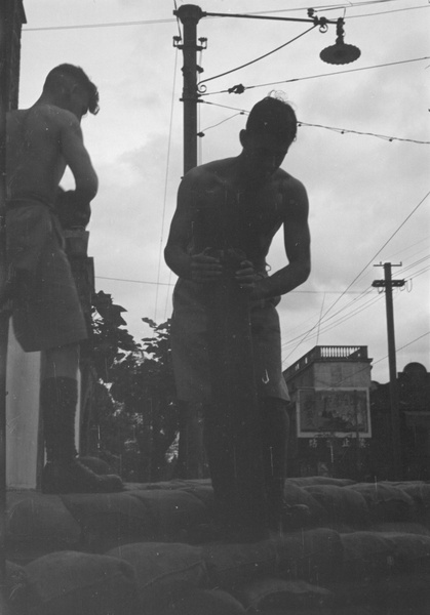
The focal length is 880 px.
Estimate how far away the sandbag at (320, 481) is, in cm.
275.0
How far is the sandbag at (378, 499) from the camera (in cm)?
217.6
